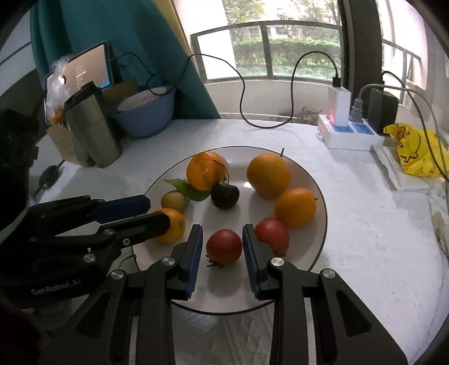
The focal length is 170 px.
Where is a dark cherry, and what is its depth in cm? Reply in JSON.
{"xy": [225, 195], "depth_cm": 15.8}
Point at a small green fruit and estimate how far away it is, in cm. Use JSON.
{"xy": [173, 200], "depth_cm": 16.4}
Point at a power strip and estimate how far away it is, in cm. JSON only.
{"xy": [345, 135], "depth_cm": 19.5}
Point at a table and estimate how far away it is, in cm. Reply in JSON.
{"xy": [365, 239], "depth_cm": 11.5}
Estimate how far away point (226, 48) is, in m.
1.38
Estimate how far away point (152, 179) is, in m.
0.24
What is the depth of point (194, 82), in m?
0.28
